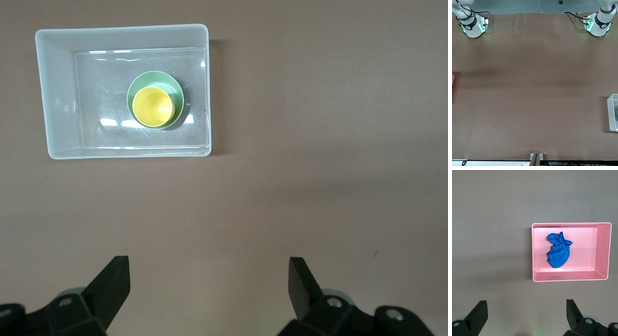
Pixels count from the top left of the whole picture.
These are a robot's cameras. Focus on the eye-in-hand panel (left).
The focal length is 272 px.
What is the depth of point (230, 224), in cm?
63.5
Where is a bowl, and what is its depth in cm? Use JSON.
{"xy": [175, 88], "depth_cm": 57.7}
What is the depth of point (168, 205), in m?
0.632
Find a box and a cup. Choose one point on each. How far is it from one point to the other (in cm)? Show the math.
Box: pixel (59, 91), depth ~ 55.2 cm
Cup: pixel (153, 108), depth ~ 56.4 cm
Difference in the image plane ~ 19.3 cm
Depth difference = 56.4 - 55.2 = 1.2 cm
Total distance = sqrt(difference in the image plane**2 + depth difference**2) = sqrt(19.3**2 + 1.2**2) = 19.3 cm
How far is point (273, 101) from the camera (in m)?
0.598
